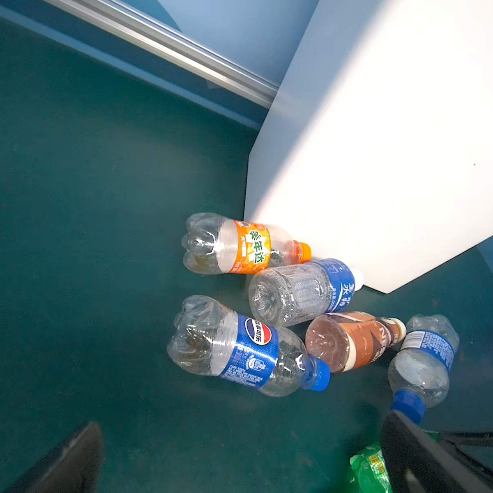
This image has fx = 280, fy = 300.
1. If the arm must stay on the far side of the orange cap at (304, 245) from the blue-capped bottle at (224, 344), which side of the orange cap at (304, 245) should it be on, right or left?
right
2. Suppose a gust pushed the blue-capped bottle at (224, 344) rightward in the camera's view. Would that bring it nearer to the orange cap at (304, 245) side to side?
yes
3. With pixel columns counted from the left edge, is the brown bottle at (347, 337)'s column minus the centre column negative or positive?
positive
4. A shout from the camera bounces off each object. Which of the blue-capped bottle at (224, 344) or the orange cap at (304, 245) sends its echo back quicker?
the blue-capped bottle
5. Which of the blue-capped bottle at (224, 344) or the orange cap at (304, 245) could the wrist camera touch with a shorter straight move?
the blue-capped bottle
